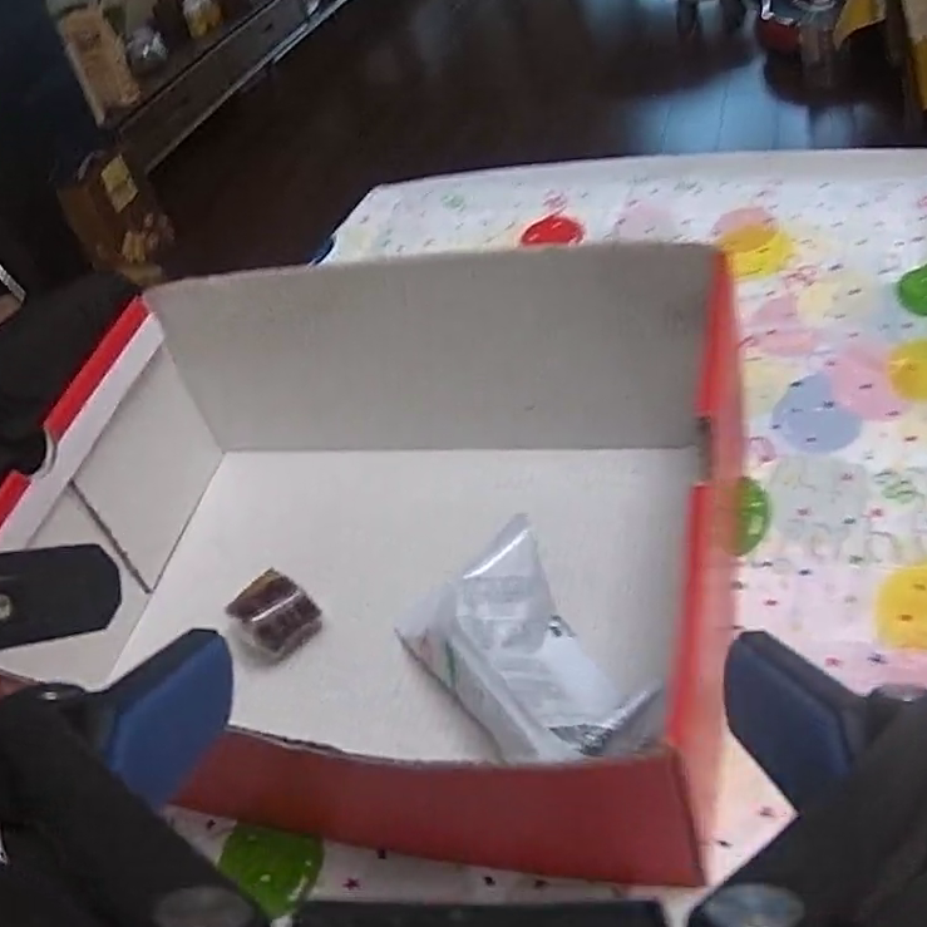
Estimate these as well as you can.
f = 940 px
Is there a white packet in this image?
Yes.
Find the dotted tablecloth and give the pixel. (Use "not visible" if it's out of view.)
(x=917, y=374)
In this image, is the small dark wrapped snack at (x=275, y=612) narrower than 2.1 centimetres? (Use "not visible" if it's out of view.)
No.
